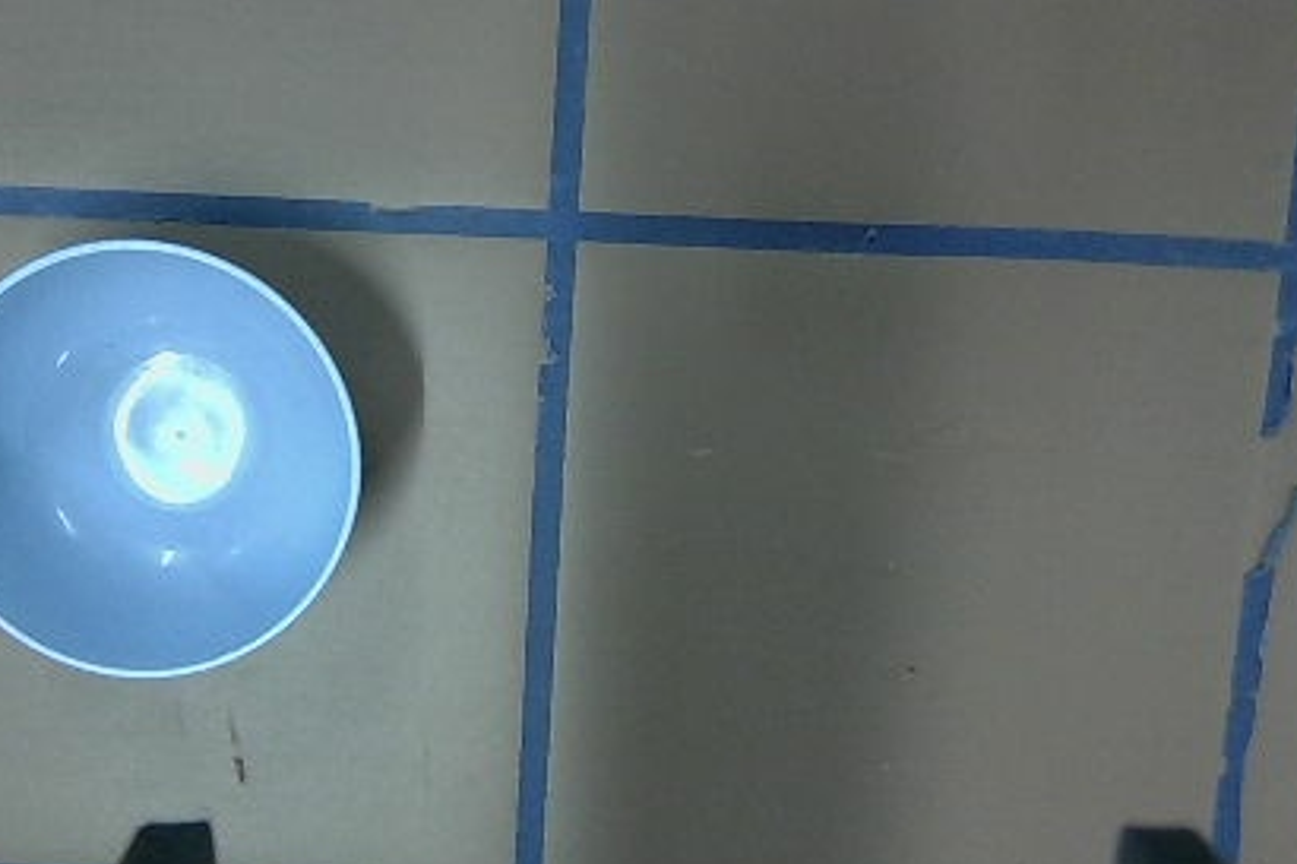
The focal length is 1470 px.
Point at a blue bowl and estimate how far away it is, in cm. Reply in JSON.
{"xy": [137, 432], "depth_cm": 49.8}
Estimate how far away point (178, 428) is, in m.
0.497
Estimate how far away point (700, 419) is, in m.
0.495
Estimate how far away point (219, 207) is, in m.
0.493
